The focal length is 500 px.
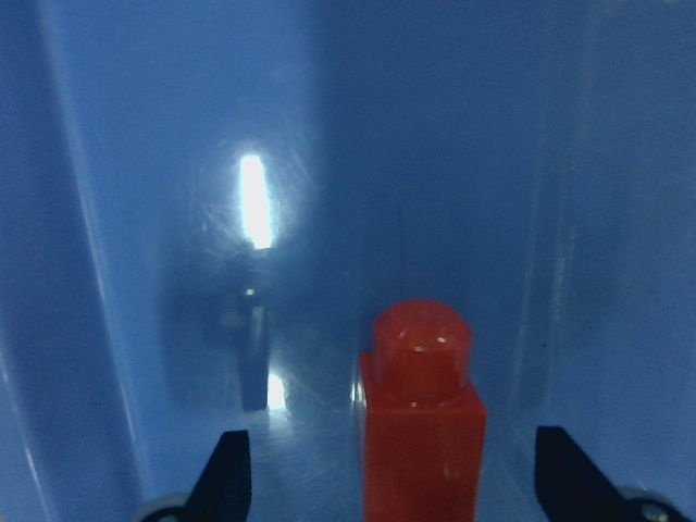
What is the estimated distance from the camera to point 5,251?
11.8cm

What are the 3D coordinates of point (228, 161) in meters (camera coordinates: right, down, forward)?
(-0.033, -0.027, 0.135)

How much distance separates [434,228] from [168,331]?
8.4 centimetres

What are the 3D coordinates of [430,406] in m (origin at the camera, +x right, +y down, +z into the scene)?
(0.021, 0.037, 0.131)

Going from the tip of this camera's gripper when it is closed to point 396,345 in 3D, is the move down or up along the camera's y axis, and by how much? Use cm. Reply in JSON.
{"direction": "up", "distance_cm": 3.6}

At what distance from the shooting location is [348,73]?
0.131 meters

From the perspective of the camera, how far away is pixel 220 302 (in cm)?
14.7

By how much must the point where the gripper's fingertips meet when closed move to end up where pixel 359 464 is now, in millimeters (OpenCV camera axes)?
(-10, 10, 8)

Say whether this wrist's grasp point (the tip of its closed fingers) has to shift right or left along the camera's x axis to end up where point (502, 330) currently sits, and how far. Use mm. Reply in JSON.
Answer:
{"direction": "right", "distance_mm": 35}

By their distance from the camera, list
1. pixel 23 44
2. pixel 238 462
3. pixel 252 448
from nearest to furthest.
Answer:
pixel 23 44
pixel 238 462
pixel 252 448

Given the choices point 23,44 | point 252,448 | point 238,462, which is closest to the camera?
point 23,44

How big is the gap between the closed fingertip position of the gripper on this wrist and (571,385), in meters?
0.062

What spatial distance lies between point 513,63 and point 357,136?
0.148ft

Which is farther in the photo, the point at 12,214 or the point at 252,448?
the point at 252,448

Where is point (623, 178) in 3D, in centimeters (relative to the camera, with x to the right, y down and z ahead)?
(7.8, -2.4, 14.3)

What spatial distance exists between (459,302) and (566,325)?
0.035m

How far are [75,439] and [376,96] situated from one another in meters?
0.125

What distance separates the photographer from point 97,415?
146mm

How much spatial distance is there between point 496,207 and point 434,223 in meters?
0.018

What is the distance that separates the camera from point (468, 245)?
14.7cm

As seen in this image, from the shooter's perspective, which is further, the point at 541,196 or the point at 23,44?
the point at 541,196

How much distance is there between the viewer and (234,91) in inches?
5.12

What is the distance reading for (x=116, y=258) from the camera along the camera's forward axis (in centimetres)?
14.1

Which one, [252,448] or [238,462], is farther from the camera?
[252,448]

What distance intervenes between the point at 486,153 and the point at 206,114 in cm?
7.6

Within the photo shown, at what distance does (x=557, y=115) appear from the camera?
0.450ft

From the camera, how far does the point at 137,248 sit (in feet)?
0.462
